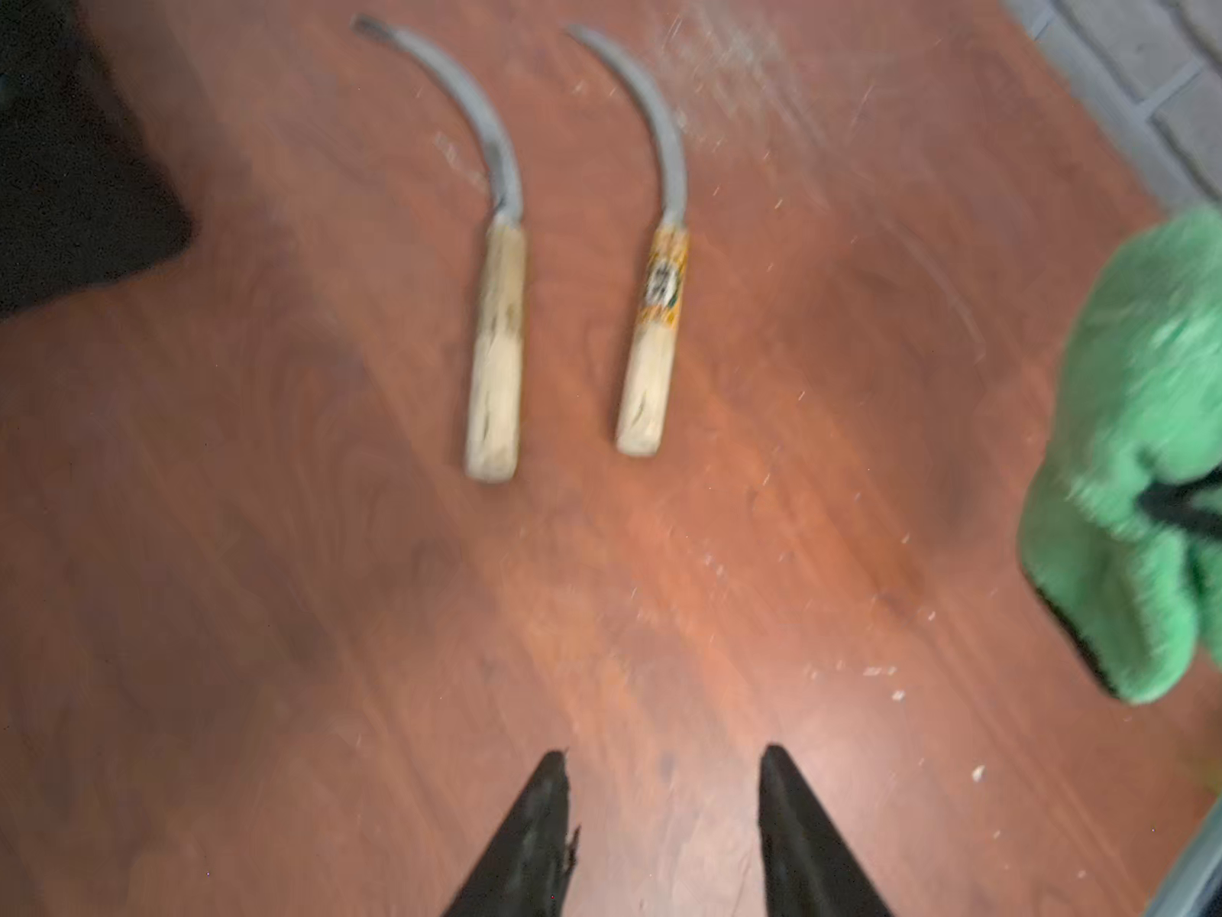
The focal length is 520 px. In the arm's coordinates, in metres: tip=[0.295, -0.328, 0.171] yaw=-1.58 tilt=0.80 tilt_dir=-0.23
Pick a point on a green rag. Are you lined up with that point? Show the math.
Green rag: at (1207, 348)
Spot straight below the gripper: (596, 693)
Error right in the picture ≈ 0.167 m
Error up in the picture ≈ 0.099 m
Picture right, in the arm's axes = (cos(yaw), sin(yaw)) = (cos(-1.58), sin(-1.58)) = (-0.009, -1.000)
Picture up, in the arm's axes = (-sin(yaw), cos(yaw)) = (1.000, -0.009)
Move = error right * picture right + error up * picture up = 0.167 * (-0.009, -1.000) + 0.099 * (1.000, -0.009) = (0.097, -0.168) m
Target = tip + move = (0.295, -0.328) + (0.097, -0.168) = (0.392, -0.496) m
Length of the move = sqrt(0.097^2 + (-0.168)^2) = 0.194 m
Lined up (within 0.02 m)? 0.194 >= 0.02, so no
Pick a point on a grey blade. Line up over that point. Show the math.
Grey blade: at (438, 62)
Spot straight below the gripper: (596, 693)
Error right in the picture ≈ -0.110 m
Error up in the picture ≈ 0.343 m
Picture right, in the arm's axes = (cos(yaw), sin(yaw)) = (cos(-1.58), sin(-1.58)) = (-0.009, -1.000)
Picture up, in the arm's axes = (-sin(yaw), cos(yaw)) = (1.000, -0.009)
Move = error right * picture right + error up * picture up = -0.110 * (-0.009, -1.000) + 0.343 * (1.000, -0.009) = (0.344, 0.107) m
Target = tip + move = (0.295, -0.328) + (0.344, 0.107) = (0.639, -0.221) m
Length of the move = sqrt(0.344^2 + 0.107^2) = 0.360 m
Already lined up (within 0.02 m)? 0.360 >= 0.02, so no
